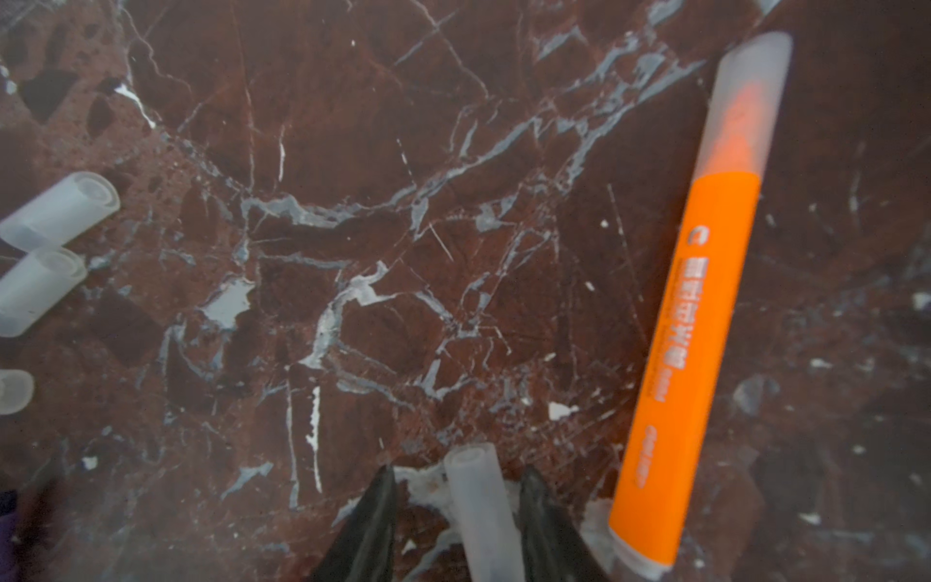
Q1. Figure out the distance from the fingertips to the cap at (479, 509).
A1. 0.012 m

